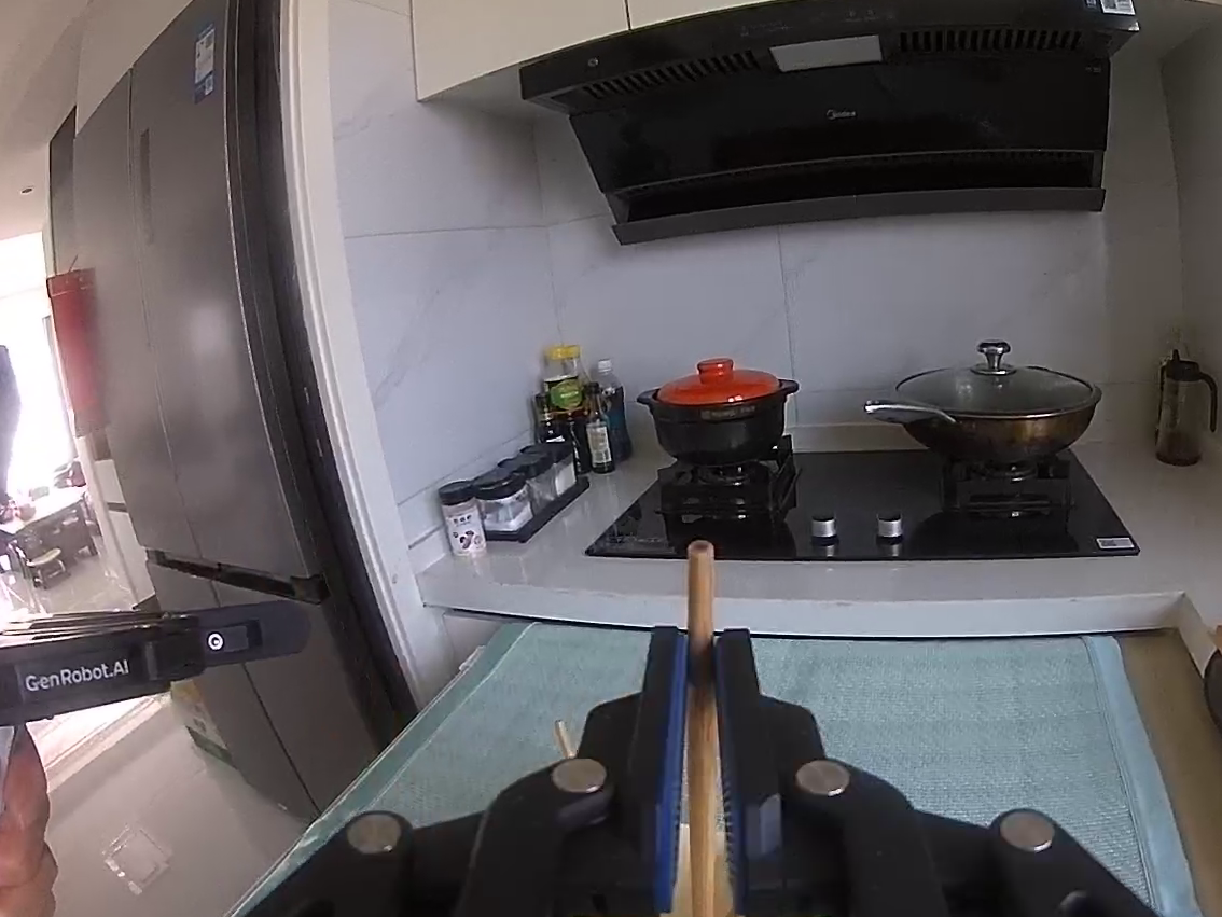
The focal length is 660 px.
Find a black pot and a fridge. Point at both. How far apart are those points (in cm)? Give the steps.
Black pot: pixel (739, 431), depth ≈ 99.3 cm
Fridge: pixel (170, 222), depth ≈ 83.3 cm
Gap in the image plane ≈ 106.2 cm
Depth gap = 99.3 - 83.3 = 16.0 cm
Total distance = √(gap in the image plane² + depth gap²) = √(106.2² + 16.0²) = 107.4 cm
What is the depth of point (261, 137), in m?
0.689
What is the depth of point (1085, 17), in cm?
60.3
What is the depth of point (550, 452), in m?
1.146
